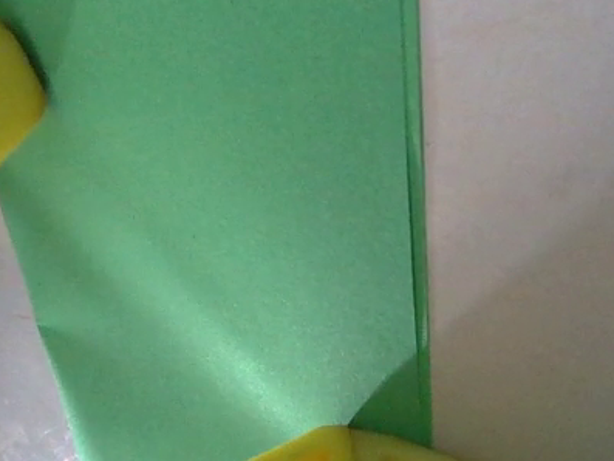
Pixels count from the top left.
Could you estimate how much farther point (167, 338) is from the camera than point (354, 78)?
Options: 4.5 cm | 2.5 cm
4.5 cm
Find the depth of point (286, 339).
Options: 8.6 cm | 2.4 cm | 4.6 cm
8.6 cm
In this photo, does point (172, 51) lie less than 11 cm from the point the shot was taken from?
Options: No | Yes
Yes
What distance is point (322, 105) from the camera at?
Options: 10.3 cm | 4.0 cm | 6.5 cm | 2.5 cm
6.5 cm
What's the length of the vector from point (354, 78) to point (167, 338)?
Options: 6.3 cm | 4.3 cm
6.3 cm
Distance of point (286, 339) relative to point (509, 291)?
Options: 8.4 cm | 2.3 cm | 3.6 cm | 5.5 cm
3.6 cm
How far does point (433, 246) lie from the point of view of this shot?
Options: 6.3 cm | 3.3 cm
6.3 cm
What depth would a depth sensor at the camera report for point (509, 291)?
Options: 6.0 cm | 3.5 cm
6.0 cm
